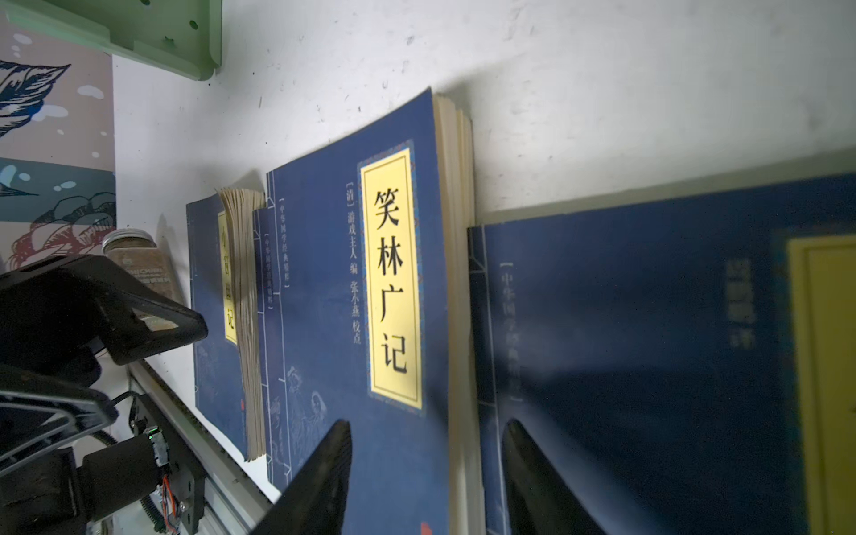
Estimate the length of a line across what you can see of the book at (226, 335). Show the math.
Actual size ≈ 18.2 cm
Edge pixels: (225, 189), (227, 437)
Size in pixels = sqrt((227 - 225)^2 + (437 - 189)^2) = 248 px
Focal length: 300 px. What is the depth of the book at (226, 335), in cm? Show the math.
Depth = focal length * actual size / size in pixels = 300 * 18.2 / 248 = 22.0 cm
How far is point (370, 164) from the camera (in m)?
0.126
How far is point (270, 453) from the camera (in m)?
0.212
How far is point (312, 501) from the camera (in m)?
0.064
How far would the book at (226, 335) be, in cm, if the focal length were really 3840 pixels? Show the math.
Depth = focal length * actual size / size in pixels = 3840 * 18.2 / 248 = 281.8 cm
